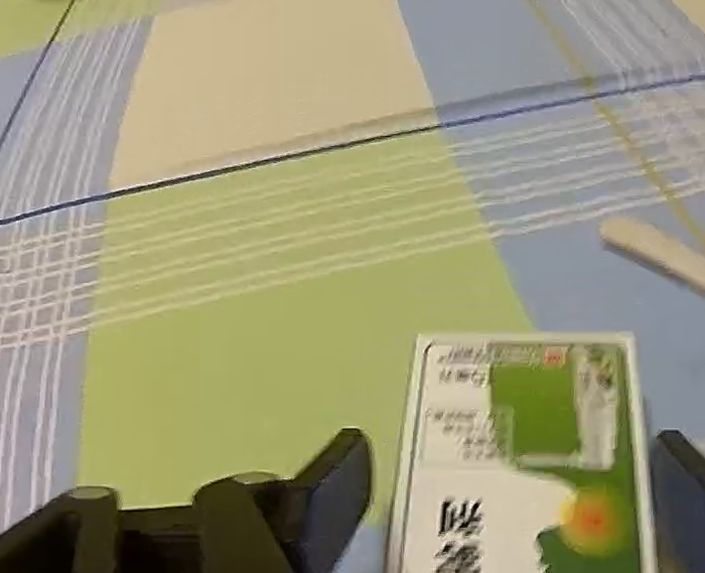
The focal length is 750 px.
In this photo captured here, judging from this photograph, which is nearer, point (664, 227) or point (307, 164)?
point (664, 227)

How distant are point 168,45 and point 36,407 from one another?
0.23 m

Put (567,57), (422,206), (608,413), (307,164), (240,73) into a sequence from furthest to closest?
(240,73)
(567,57)
(307,164)
(422,206)
(608,413)

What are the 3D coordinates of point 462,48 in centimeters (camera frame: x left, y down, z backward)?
(-5.0, -11.4, -34.7)

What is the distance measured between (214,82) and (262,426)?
203 mm

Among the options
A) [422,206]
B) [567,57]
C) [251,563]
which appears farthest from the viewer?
[567,57]

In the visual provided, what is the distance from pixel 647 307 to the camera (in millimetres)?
223

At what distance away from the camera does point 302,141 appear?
1.025ft

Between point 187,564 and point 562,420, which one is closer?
point 187,564

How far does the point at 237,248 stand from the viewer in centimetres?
27.4

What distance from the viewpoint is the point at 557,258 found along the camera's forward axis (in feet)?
0.80

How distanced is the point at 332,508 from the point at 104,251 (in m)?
0.20

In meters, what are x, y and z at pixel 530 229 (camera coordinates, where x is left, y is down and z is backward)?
(-0.062, -0.020, -0.257)

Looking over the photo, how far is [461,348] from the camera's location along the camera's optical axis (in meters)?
0.18

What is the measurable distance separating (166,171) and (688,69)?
0.782 ft

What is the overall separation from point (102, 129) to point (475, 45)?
0.608 ft

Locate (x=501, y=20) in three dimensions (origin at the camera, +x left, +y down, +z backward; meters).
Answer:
(-0.072, -0.135, -0.361)

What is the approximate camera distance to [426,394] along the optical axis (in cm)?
17.0

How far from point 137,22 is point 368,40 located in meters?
0.16

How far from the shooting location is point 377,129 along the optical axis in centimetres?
31.1

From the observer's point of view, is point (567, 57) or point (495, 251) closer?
point (495, 251)

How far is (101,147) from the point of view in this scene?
336 millimetres

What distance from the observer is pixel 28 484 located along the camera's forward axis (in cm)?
21.4
